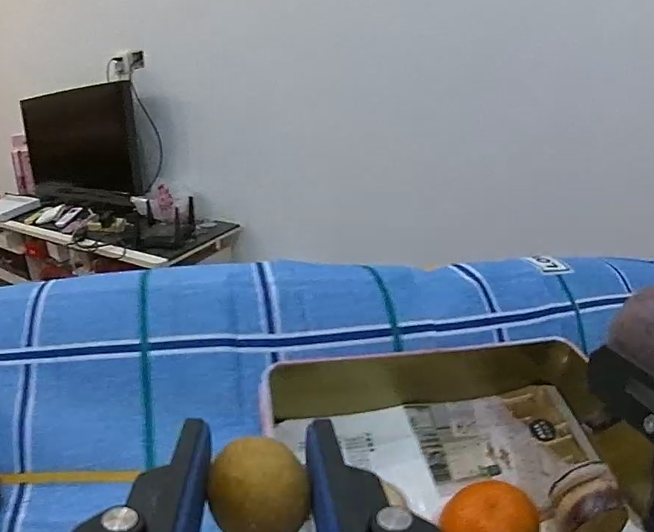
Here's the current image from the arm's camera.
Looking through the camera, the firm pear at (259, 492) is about 93 millimetres away.
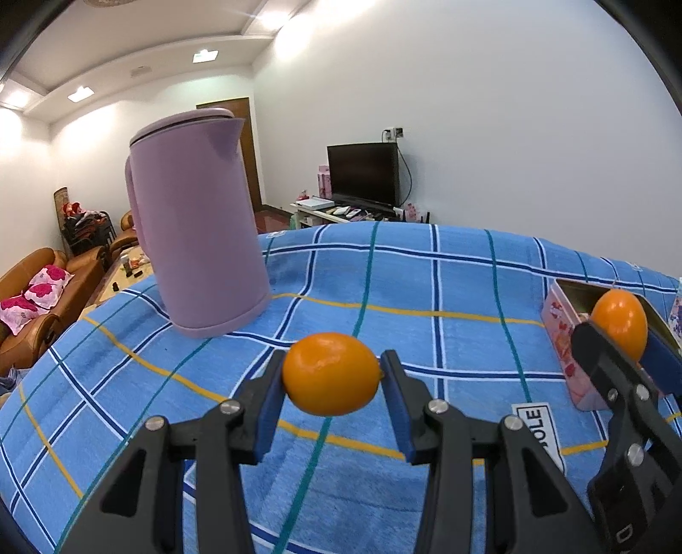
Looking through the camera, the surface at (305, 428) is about 159 millimetres away.
